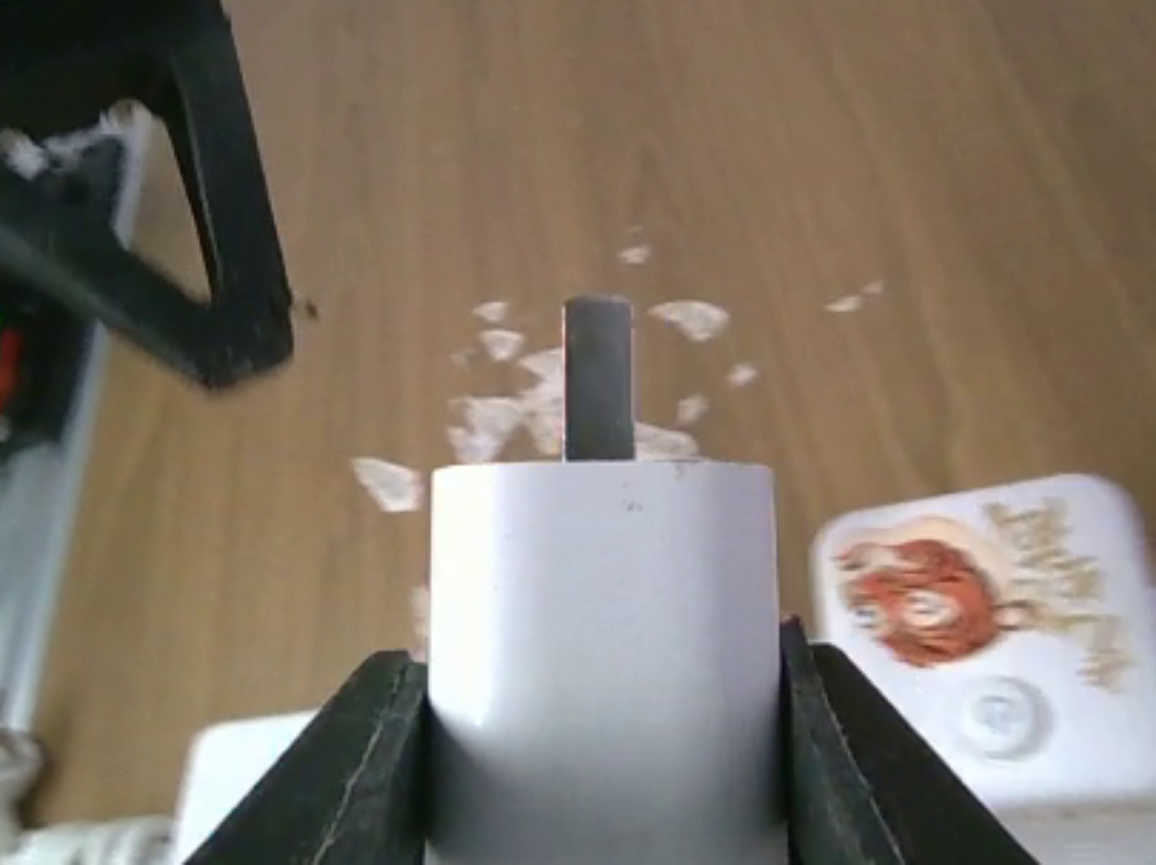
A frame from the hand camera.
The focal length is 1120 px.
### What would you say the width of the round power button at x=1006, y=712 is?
13 millimeters

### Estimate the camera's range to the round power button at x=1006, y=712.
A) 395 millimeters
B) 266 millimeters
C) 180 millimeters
C)

